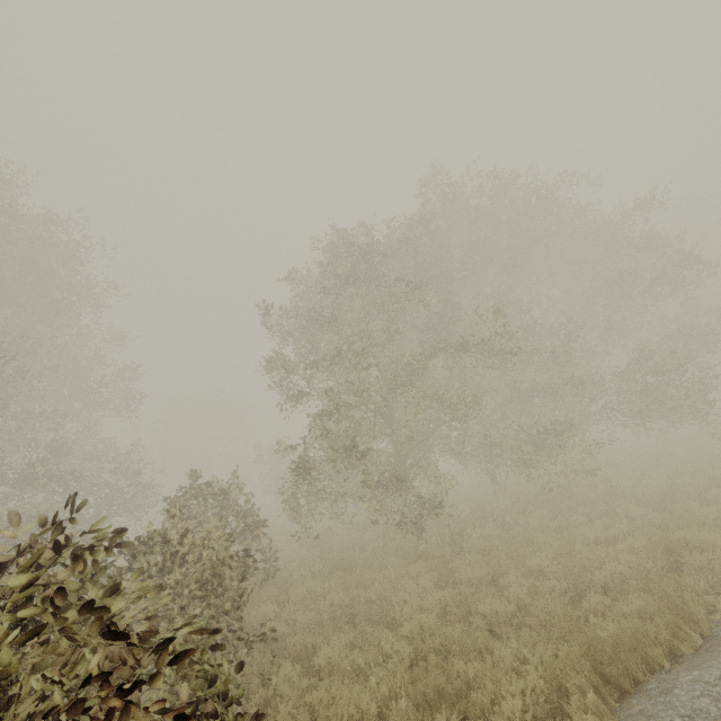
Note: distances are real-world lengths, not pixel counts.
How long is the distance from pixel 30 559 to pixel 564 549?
31.5 ft

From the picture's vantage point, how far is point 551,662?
4.84 meters

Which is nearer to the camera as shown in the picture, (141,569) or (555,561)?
(141,569)

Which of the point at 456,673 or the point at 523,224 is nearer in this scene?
the point at 456,673

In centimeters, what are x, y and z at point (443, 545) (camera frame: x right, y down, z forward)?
(240, 536, 1043)

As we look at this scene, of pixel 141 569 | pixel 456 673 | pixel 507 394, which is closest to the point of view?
pixel 141 569

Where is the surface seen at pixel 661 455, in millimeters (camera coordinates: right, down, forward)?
(12271, 3876, 14680)

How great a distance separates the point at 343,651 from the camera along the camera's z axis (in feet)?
20.5

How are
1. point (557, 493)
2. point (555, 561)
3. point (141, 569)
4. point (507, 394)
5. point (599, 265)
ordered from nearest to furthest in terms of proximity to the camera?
1. point (141, 569)
2. point (555, 561)
3. point (557, 493)
4. point (507, 394)
5. point (599, 265)

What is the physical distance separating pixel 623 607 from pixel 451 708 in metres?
2.97

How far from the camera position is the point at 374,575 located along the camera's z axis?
9062mm

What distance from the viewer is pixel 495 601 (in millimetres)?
6117

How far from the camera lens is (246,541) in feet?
34.1

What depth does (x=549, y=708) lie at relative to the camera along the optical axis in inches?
166

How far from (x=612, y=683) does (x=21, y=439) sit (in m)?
19.1

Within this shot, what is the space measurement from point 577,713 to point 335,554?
28.4 feet

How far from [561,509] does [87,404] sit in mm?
22630

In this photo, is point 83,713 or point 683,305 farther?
point 683,305

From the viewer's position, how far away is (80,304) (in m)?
19.5

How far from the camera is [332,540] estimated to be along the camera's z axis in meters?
14.6

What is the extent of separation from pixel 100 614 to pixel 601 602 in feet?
23.7

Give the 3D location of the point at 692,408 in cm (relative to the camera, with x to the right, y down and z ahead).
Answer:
(1158, 167, 1259)
